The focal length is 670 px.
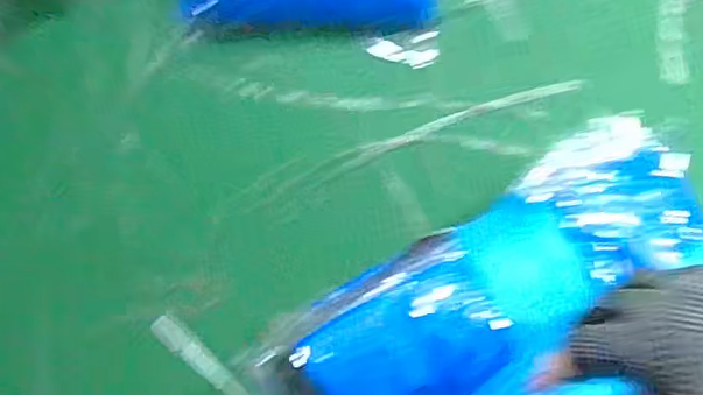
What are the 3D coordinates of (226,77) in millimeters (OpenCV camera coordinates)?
(-123, -118, 665)

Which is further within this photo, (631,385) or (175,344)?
(175,344)

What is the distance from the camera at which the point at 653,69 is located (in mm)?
614

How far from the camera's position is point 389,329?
1.382 feet

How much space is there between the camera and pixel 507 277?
0.431m

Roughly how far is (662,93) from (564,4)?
0.122m

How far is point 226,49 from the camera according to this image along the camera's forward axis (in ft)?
2.157

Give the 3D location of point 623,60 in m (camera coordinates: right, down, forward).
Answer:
(0.251, -0.126, 0.625)

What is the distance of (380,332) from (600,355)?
15.1cm

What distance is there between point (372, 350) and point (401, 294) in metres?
0.041

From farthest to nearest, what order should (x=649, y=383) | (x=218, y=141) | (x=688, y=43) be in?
(x=218, y=141)
(x=688, y=43)
(x=649, y=383)

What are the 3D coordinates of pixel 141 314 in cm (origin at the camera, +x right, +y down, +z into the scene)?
(-25.6, 14.3, 80.3)

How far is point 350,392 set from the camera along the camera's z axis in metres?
0.412

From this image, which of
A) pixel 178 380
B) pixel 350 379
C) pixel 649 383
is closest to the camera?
pixel 649 383

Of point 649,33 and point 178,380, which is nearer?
point 649,33

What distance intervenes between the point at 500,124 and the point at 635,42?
14.0cm

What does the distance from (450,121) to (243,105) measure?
0.209 meters

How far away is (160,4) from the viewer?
2.326 ft

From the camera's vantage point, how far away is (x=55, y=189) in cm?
75.9

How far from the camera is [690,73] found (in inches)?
23.85

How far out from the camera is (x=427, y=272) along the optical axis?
17.40 inches

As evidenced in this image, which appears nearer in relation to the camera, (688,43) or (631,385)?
(631,385)

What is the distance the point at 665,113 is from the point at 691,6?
0.099 m
